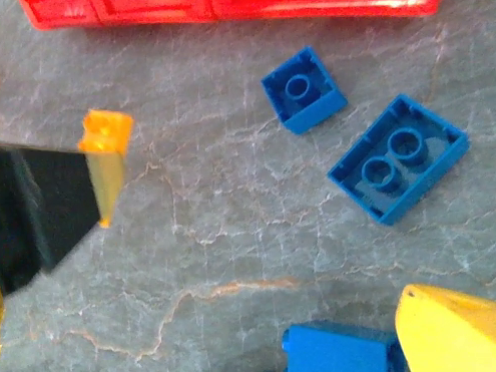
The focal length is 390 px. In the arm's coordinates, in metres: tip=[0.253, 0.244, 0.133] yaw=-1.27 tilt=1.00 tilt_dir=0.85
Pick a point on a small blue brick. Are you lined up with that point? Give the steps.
Small blue brick: at (339, 362)
Spot straight below the gripper: (360, 299)
Gap right in the image ~ -0.002 m
Gap up in the image ~ -0.022 m
Image right, in the arm's axes = (cos(yaw), sin(yaw)) = (cos(-1.27), sin(-1.27)) = (0.296, -0.955)
Image up, in the arm's axes = (-sin(yaw), cos(yaw)) = (0.955, 0.296)
Move = gap right * image right + gap up * image up = -0.002 * (0.296, -0.955) + (-0.022) * (0.955, 0.296) = (-0.022, -0.005) m
Target = tip + move = (0.253, 0.244) + (-0.022, -0.005) = (0.231, 0.239) m
Length of the move = sqrt((-0.022)**2 + (-0.005)**2) = 0.023 m
Lined up (within 0.02 m)? 0.023 >= 0.02, so no
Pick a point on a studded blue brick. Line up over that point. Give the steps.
Studded blue brick: at (408, 149)
Spot straight below the gripper: (360, 299)
Gap right in the image ~ 0.032 m
Gap up in the image ~ 0.063 m
Image right, in the arm's axes = (cos(yaw), sin(yaw)) = (cos(-1.27), sin(-1.27)) = (0.296, -0.955)
Image up, in the arm's axes = (-sin(yaw), cos(yaw)) = (0.955, 0.296)
Move = gap right * image right + gap up * image up = 0.032 * (0.296, -0.955) + 0.063 * (0.955, 0.296) = (0.070, -0.012) m
Target = tip + move = (0.253, 0.244) + (0.070, -0.012) = (0.323, 0.232) m
Length of the move = sqrt(0.070**2 + (-0.012)**2) = 0.071 m
Lined up before the move (within 0.02 m)? 0.071 >= 0.02, so no
